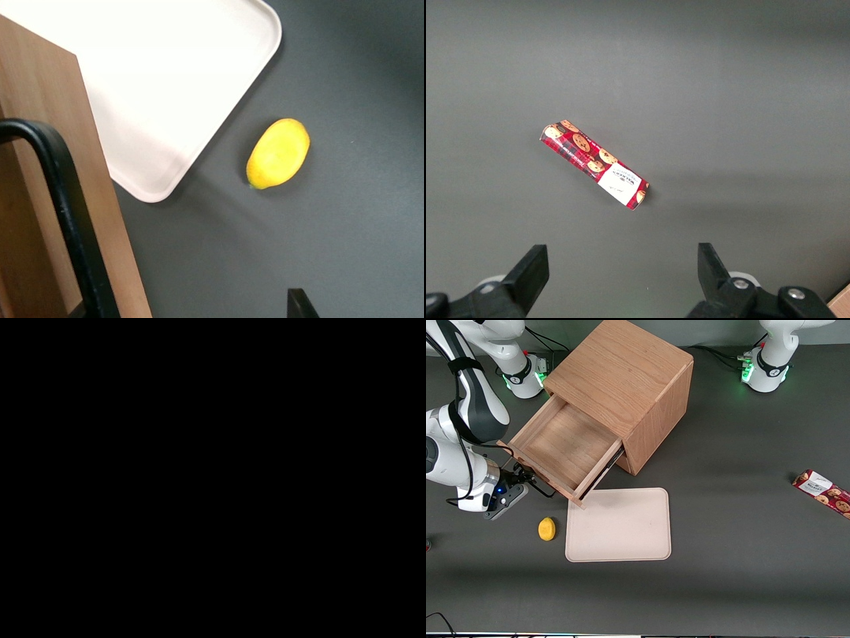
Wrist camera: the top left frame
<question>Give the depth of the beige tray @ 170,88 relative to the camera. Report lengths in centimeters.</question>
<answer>Approximately 37.1cm.</answer>
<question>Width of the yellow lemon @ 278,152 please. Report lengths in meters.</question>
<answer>Approximately 0.054m.</answer>
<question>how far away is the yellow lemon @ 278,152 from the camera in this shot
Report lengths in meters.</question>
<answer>Roughly 0.328m from the viewpoint.</answer>
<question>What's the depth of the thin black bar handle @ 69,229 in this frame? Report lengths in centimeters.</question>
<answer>11.5cm from the camera.</answer>
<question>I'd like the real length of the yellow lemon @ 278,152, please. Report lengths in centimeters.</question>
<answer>8.6cm, roughly.</answer>
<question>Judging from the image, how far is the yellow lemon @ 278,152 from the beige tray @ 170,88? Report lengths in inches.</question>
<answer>About 6.1in.</answer>
